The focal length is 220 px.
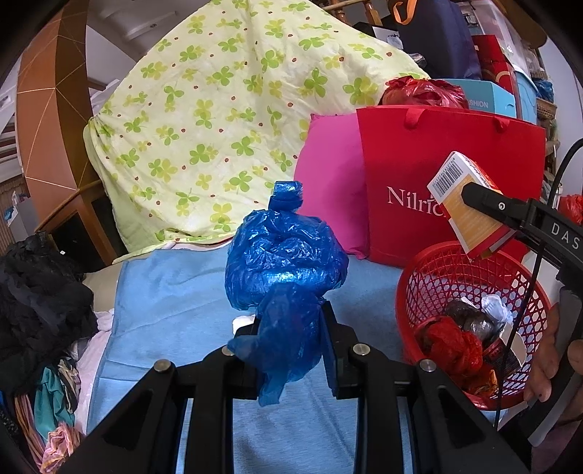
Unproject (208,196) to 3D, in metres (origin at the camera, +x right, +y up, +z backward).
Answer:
(-0.350, 0.228, -0.881)

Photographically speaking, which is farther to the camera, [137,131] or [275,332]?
[137,131]

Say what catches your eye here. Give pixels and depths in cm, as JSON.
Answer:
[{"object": "blue plastic bag", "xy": [286, 270], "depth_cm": 9.9}]

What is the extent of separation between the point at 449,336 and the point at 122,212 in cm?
123.3

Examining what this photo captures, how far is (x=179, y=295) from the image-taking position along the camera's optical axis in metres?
0.562

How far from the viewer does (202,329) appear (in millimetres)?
431

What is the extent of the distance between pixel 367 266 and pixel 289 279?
416mm

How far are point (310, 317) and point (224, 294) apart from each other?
0.463 m

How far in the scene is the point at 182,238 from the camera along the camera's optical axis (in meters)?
0.754

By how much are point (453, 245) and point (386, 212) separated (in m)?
0.148

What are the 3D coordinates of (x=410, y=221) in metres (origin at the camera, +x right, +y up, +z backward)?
(0.208, 0.051, -0.350)

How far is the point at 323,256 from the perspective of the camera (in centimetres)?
10.9

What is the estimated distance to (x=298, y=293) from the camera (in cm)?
9.4

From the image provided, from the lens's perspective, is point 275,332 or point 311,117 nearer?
point 275,332

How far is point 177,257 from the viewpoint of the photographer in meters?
0.668

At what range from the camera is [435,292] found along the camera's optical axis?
0.291 metres

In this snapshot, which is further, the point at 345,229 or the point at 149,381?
the point at 345,229

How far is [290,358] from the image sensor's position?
0.245 ft
